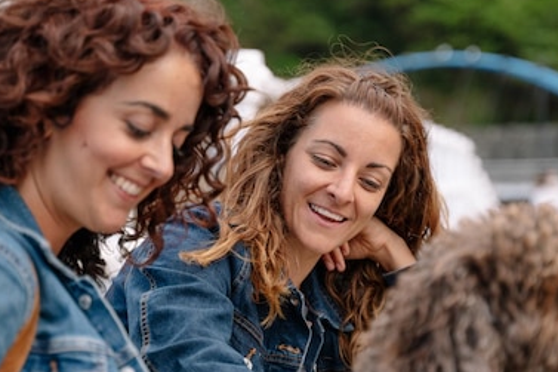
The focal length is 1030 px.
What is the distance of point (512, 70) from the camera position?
3868 cm

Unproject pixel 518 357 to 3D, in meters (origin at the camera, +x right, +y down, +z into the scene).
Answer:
(0.41, 0.29, 1.74)

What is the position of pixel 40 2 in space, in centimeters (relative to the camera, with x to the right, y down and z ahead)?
(-44, -34, 192)

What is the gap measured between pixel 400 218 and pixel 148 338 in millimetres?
943

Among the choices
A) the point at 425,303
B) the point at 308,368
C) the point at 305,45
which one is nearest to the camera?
the point at 425,303

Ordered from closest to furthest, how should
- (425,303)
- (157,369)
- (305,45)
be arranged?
(425,303) → (157,369) → (305,45)

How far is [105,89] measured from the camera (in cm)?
185

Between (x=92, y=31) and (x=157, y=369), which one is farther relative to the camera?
(x=157, y=369)

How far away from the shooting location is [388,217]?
10.1 feet

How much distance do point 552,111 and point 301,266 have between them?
52411mm

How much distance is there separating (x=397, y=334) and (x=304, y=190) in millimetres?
1033

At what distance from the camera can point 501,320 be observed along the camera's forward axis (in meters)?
1.74

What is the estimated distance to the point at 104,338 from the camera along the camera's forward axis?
74.7 inches

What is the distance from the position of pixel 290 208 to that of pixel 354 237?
27cm

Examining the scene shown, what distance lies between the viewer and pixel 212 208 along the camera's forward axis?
8.65 feet

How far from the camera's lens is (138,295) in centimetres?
255

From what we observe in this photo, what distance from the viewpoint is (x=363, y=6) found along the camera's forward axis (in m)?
48.8

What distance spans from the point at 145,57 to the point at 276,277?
0.96m

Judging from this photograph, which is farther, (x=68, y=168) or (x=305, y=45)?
(x=305, y=45)

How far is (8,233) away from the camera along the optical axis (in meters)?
1.75

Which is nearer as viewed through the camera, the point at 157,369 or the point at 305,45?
the point at 157,369

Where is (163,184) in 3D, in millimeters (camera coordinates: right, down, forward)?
(-241, -3, 2156)

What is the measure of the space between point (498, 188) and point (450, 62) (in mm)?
10017
